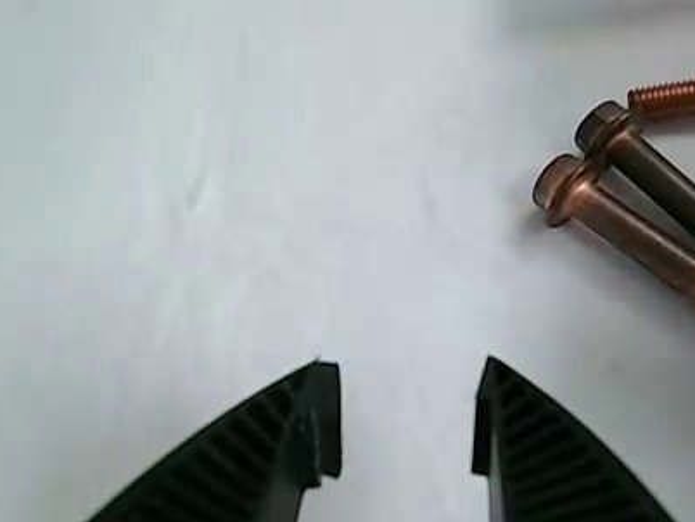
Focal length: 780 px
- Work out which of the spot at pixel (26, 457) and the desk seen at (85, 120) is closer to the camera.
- the spot at pixel (26, 457)
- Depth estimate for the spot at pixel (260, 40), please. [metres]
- 0.269m
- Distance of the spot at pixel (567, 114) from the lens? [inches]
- 8.7in
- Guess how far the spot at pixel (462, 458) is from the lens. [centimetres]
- 18.2cm
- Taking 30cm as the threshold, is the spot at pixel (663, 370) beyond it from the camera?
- no
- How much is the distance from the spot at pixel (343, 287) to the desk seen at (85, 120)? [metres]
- 0.121m
